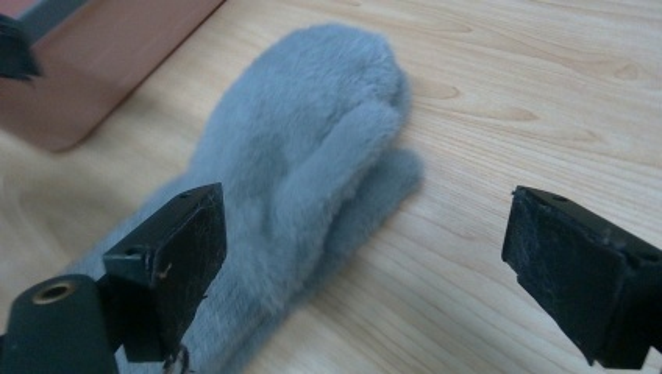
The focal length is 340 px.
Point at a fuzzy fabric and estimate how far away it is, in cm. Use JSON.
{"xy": [316, 175], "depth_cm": 16.0}
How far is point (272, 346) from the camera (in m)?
0.18
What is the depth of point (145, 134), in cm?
26.4
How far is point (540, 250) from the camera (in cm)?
8.2
